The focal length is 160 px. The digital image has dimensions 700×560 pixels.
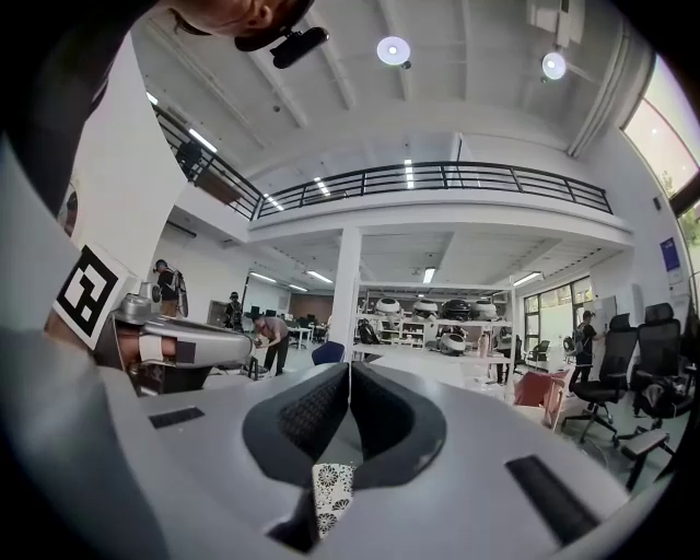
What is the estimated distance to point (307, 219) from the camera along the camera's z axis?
2.424 m

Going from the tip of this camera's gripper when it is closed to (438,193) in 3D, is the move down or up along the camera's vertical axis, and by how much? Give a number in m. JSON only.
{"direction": "up", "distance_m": 1.108}

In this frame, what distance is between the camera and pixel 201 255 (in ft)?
9.595

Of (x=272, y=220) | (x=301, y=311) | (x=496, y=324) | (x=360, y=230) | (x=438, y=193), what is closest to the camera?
(x=496, y=324)

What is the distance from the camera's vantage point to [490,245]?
2.378 m

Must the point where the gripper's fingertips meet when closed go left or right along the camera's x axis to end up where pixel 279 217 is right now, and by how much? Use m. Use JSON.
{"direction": "left", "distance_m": 1.213}

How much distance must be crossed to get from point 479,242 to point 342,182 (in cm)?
256.4

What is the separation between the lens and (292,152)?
3.290m

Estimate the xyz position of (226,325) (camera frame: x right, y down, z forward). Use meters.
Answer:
(-2.812, 1.021, 3.160)

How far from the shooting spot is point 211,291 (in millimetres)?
3211

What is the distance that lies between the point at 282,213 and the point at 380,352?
257.0cm

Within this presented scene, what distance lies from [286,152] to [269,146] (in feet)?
3.726

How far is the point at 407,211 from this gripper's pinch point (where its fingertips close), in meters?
2.132

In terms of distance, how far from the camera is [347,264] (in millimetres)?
2034

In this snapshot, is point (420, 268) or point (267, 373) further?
point (420, 268)

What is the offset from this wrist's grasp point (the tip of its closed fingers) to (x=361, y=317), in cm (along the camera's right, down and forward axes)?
(12.8, 39.7, 184.7)

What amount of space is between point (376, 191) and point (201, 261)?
12.769 ft

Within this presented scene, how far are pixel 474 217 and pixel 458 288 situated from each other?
2.839ft

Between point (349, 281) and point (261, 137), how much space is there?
5000 millimetres

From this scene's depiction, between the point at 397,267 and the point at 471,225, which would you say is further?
the point at 397,267

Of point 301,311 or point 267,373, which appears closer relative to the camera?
point 267,373

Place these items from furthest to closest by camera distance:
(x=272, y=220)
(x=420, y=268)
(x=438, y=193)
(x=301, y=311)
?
1. (x=301, y=311)
2. (x=420, y=268)
3. (x=272, y=220)
4. (x=438, y=193)

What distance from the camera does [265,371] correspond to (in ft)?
6.632

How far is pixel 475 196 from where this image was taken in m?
1.562

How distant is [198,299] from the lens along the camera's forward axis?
290.5cm

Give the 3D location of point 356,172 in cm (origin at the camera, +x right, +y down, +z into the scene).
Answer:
(7.8, -184.8, 253.6)

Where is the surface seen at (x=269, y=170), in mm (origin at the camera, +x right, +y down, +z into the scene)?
(-2144, -2893, 3612)
